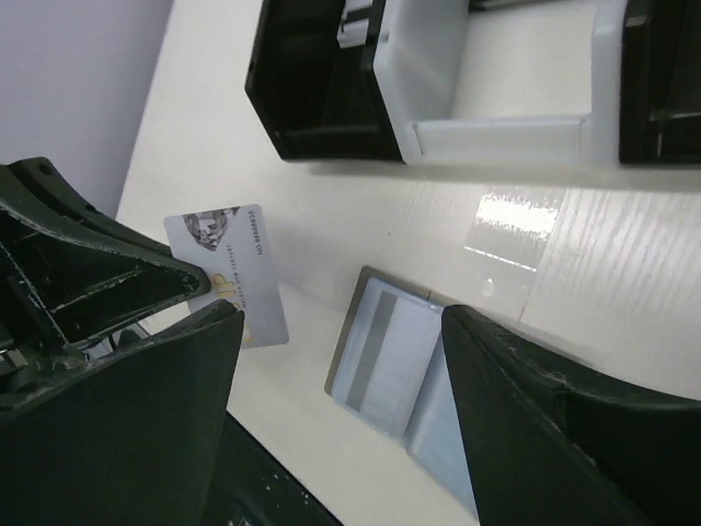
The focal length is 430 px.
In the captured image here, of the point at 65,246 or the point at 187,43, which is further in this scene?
the point at 187,43

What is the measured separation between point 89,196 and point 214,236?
52.9 centimetres

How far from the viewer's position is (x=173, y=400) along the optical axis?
9.3 cm

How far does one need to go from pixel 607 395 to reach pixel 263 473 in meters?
0.357

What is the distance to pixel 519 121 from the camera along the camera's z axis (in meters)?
0.220

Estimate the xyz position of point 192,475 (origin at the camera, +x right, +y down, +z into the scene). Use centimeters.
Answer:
(-3.8, 5.2, 10.4)

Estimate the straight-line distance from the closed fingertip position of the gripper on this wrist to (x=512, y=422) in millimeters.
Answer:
72

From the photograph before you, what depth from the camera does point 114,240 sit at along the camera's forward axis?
231 mm

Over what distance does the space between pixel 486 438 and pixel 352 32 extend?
0.340 m

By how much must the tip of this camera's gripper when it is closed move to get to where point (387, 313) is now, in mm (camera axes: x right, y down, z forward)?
(29, 18, 145)

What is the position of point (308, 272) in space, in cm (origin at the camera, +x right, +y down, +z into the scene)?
(-3.3, 1.1, 36.2)

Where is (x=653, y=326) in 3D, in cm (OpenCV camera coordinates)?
(15.0, 3.3, 20.9)

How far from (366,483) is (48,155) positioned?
1.981 ft

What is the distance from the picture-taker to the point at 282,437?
358mm

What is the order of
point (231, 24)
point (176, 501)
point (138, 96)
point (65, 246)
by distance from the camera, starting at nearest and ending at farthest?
point (176, 501) → point (65, 246) → point (231, 24) → point (138, 96)

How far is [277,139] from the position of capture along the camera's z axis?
1.100 feet

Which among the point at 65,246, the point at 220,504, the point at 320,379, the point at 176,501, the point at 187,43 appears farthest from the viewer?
the point at 187,43

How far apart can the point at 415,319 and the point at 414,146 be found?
0.110 m

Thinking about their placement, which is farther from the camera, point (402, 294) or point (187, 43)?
point (187, 43)

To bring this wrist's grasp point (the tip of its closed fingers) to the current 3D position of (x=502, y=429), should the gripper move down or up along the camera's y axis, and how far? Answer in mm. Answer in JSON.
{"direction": "down", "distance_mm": 19}

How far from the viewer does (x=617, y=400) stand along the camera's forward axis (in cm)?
6.4

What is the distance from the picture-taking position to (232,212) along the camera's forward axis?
23.0 centimetres

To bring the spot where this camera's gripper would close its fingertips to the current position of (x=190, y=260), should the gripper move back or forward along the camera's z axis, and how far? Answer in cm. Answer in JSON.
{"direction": "forward", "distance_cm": 8.9}

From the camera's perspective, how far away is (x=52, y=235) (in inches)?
8.41

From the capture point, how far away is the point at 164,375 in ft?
0.290

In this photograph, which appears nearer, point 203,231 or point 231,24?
point 203,231

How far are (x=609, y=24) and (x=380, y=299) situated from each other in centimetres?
19.6
